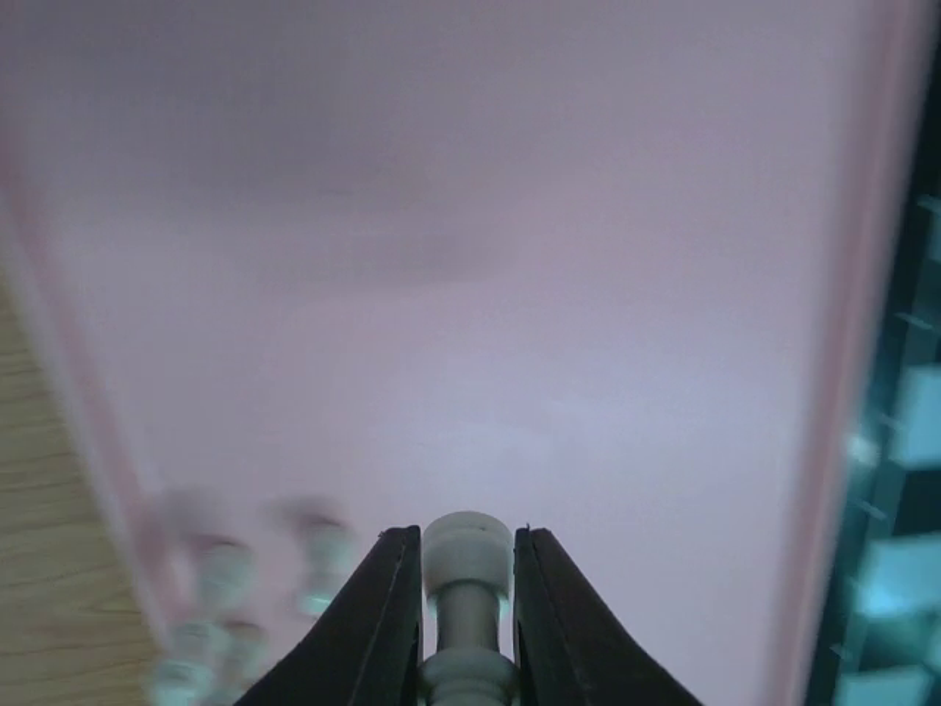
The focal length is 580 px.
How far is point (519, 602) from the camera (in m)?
0.07
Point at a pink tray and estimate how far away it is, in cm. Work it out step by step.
Pixel: (524, 261)
Opposite edges: (40, 353), (865, 353)
Span in the image = 865 - 40 = 825 px
Real span: about 23.8 cm
Distance = focal length * real span / span in the image = 580 * 23.8 / 825 = 16.7 cm
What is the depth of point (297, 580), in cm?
19.3
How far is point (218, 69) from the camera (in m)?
0.14
